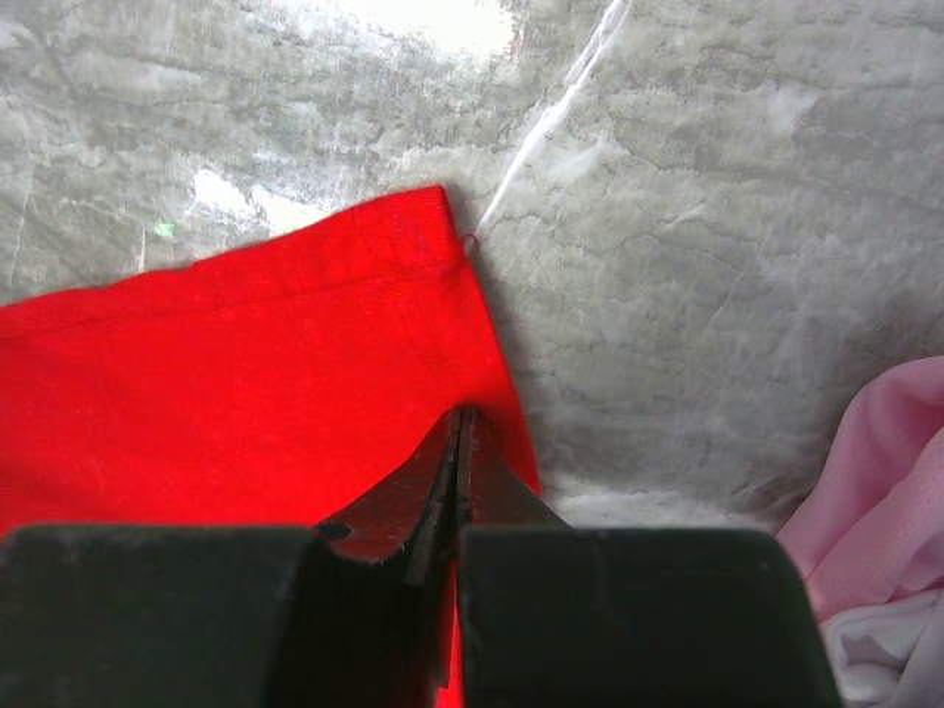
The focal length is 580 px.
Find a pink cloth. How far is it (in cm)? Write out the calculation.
Location: (863, 542)
Endpoints: (861, 391), (861, 605)
Apparent size = 605 - 391 = 214 px
True size: about 4.3 cm
Distance = focal length * true size / apparent size = 580 * 4.3 / 214 = 11.7 cm
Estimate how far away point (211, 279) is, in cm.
15.2
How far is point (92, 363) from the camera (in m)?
0.178
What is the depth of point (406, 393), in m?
0.152
